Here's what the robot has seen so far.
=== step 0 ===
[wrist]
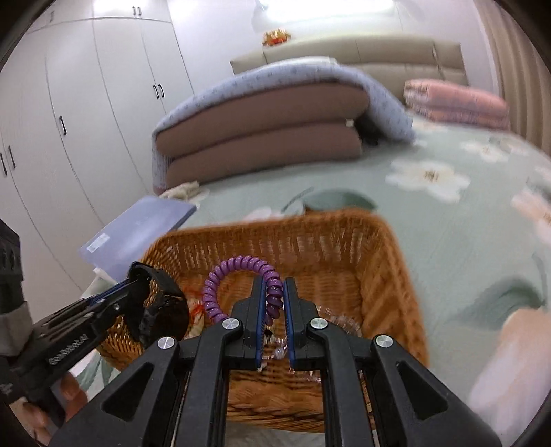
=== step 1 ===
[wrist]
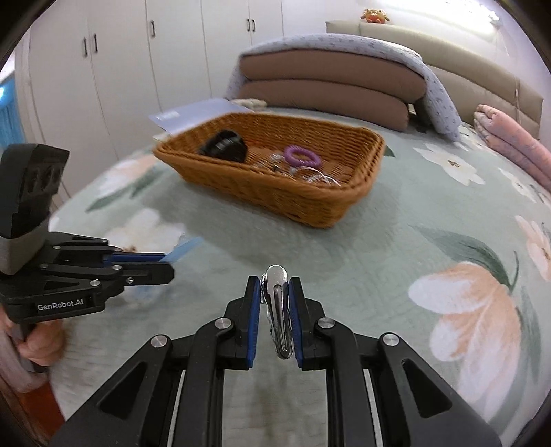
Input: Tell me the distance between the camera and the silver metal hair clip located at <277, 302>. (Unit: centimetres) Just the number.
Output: 10.3
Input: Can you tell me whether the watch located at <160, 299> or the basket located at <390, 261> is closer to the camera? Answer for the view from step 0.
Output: watch
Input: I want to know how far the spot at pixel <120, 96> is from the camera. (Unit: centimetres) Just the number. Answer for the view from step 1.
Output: 74.4
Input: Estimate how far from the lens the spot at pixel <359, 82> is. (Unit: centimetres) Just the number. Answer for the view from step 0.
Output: 39.7
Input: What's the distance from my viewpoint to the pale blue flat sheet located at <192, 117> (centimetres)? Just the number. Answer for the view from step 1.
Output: 46.8
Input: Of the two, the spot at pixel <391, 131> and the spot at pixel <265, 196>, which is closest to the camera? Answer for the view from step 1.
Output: spot at pixel <265, 196>
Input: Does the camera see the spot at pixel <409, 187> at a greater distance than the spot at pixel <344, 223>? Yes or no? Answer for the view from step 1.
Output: Yes.
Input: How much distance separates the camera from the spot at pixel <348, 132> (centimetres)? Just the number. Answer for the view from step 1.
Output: 26.7
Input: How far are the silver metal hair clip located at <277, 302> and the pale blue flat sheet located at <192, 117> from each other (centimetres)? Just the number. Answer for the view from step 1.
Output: 53.6
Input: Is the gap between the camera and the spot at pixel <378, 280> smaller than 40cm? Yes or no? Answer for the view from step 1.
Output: Yes.
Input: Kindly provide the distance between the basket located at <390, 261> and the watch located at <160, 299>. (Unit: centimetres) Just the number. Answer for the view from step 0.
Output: 16.8
